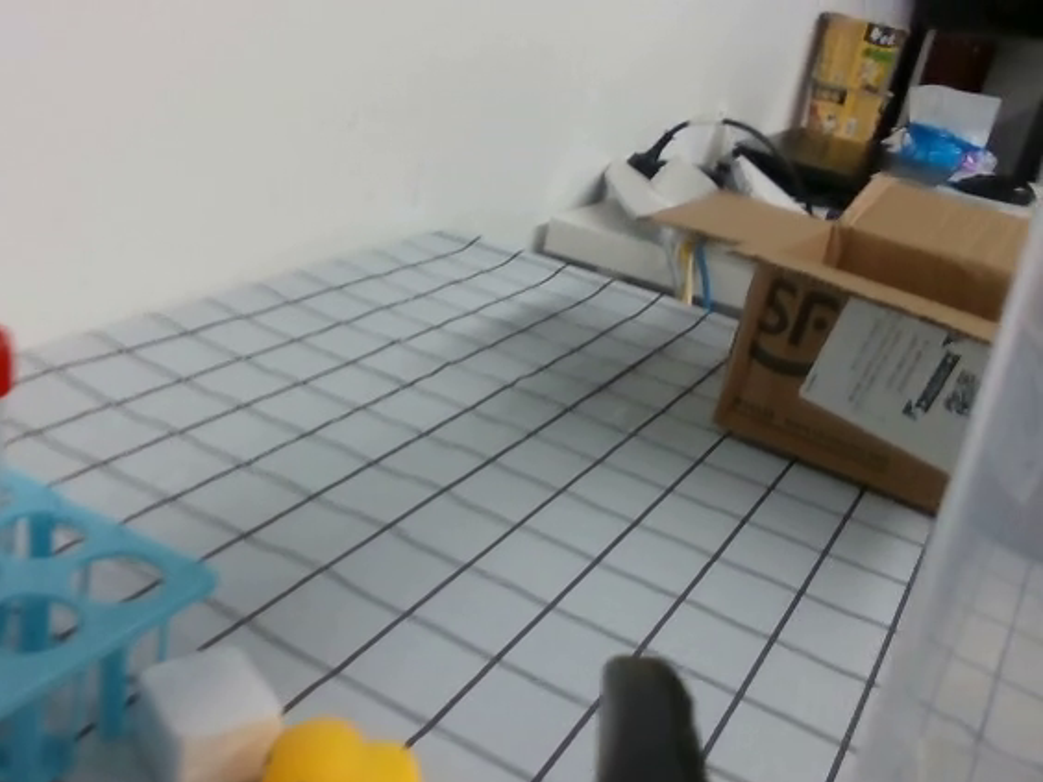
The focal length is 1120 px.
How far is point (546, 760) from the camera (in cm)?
36.7
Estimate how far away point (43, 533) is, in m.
0.353
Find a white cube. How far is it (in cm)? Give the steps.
Pixel: (208, 720)
Opposite edges: (134, 746), (278, 698)
Apparent size = √((278 - 134)² + (746 - 698)²) = 152 px
Real size ≈ 4.6 cm
Distance from the camera = focal length · real size / apparent size = 1120 · 4.6 / 152 = 33.9 cm
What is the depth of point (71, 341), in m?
0.605
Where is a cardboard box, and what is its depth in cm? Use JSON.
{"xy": [868, 326], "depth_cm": 58.0}
